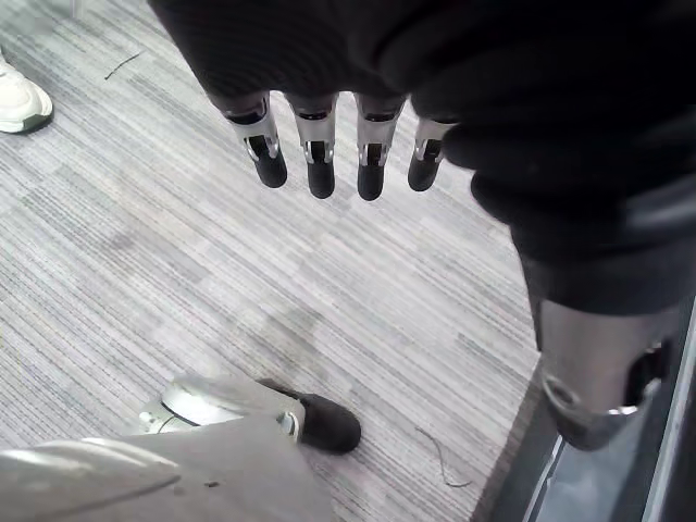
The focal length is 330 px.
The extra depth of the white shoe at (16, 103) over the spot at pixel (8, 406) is 11.3 cm.
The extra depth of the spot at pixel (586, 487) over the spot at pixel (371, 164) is 24.3 cm.
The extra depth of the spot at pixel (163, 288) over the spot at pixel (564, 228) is 48.6 cm.
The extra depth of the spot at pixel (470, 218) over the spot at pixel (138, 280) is 10.7 cm.
